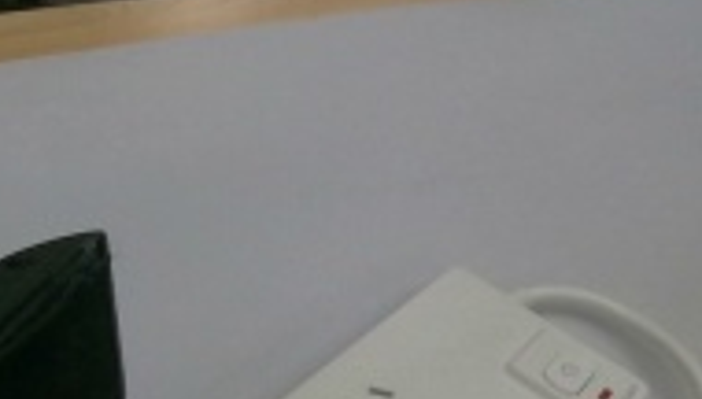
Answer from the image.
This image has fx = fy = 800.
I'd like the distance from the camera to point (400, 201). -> 37.3 centimeters
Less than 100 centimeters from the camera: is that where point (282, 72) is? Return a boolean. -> True
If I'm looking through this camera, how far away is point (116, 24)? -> 51.6 centimeters
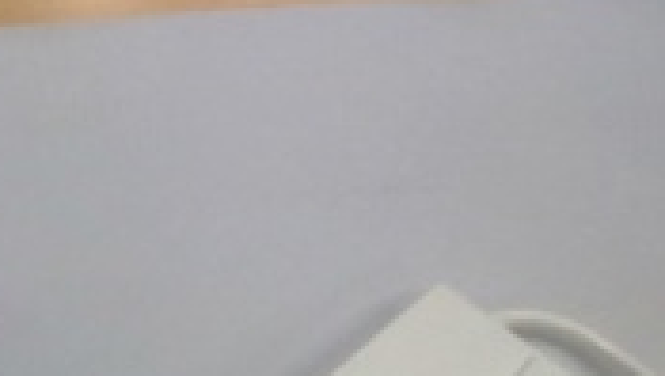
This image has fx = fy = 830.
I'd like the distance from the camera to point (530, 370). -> 29.5 centimeters
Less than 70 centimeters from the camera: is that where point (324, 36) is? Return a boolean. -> True
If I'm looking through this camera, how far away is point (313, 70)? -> 46.6 centimeters
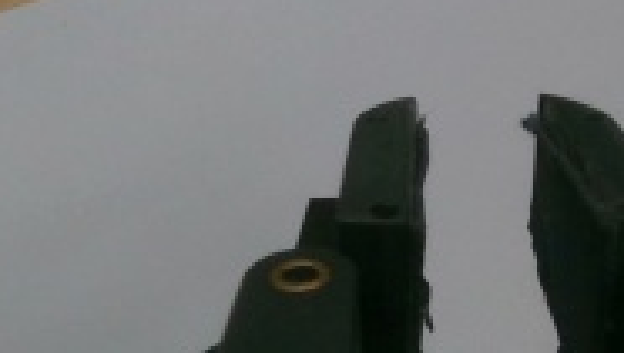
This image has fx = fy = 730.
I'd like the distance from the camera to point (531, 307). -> 23.1 centimeters
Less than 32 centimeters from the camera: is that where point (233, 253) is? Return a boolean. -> True
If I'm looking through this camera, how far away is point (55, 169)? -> 26.8 centimeters
